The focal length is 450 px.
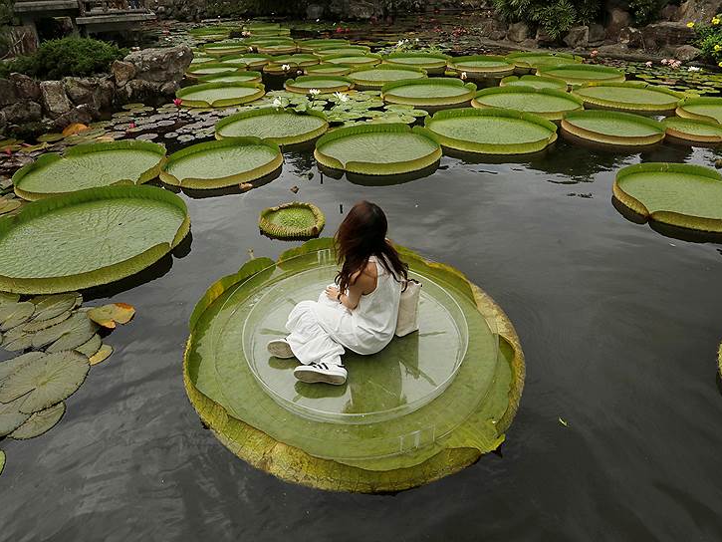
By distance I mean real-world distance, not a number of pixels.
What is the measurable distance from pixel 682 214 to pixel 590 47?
45.9ft

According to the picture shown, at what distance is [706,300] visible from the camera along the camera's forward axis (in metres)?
4.26

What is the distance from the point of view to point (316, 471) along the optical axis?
2738 mm

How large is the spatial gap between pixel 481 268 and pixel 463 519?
2802mm

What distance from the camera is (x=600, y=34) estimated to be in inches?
637

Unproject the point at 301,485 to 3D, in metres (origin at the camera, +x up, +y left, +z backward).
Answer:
(-1.35, 0.37, -2.86)

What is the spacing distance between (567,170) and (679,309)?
3483mm

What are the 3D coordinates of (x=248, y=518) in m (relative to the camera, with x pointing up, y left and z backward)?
(-1.49, 0.67, -2.75)

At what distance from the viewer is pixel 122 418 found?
341cm

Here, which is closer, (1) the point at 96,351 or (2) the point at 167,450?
(2) the point at 167,450

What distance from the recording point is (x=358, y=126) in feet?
25.8

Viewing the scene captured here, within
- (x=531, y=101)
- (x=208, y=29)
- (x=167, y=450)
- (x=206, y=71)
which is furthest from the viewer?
(x=208, y=29)

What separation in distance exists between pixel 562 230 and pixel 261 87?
8.22 meters

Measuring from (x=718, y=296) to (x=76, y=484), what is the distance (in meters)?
5.65

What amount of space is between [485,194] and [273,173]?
3.26 m

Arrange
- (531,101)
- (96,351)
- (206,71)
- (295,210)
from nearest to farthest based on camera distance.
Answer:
(96,351) < (295,210) < (531,101) < (206,71)

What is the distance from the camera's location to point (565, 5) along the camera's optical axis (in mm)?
15810

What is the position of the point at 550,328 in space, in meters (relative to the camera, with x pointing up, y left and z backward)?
(-0.53, -1.74, -4.04)

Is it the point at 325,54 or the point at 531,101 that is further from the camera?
the point at 325,54

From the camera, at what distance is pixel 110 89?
33.3 feet

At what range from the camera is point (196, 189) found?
663 cm

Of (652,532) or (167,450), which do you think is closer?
(652,532)

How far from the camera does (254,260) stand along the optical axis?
4389 mm
